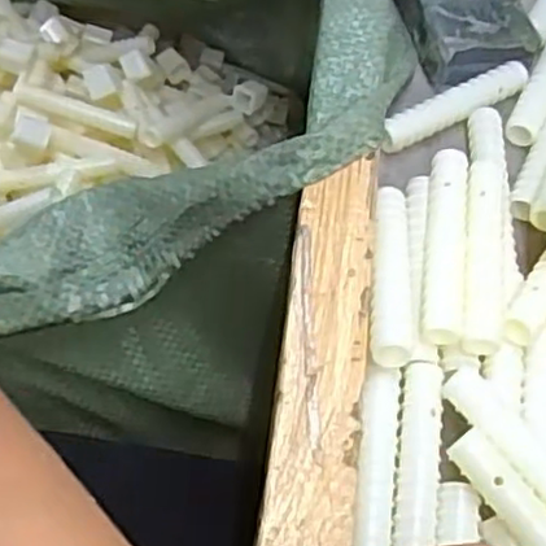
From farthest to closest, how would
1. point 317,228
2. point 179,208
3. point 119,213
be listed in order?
point 119,213 > point 179,208 > point 317,228

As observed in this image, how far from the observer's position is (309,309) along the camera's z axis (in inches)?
11.19

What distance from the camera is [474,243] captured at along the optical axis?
30.5 cm

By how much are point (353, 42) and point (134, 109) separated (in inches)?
10.19

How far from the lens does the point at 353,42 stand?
0.339 m

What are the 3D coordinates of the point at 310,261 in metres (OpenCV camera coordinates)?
(0.013, -0.004, 0.291)

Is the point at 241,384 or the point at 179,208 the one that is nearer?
the point at 179,208

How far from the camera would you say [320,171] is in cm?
30.8

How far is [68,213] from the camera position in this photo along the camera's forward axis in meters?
0.394

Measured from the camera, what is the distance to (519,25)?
362mm

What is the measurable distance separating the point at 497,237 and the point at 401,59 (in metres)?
0.098

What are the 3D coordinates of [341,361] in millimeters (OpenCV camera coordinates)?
(23, 29, 277)

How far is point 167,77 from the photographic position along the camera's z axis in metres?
0.641

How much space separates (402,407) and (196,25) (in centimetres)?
54.6

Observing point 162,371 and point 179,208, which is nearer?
point 179,208

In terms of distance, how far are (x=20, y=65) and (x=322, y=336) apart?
1.174 ft

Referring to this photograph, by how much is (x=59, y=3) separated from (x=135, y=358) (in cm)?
32.5

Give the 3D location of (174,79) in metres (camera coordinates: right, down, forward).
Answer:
(-0.078, -0.153, 0.644)

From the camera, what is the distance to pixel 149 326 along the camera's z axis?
1.505 ft

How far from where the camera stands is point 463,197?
1.024ft

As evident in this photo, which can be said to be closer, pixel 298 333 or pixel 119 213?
pixel 298 333

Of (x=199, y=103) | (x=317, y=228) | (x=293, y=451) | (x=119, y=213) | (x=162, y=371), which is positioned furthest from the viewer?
(x=199, y=103)

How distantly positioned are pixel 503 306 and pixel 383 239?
1.96 inches
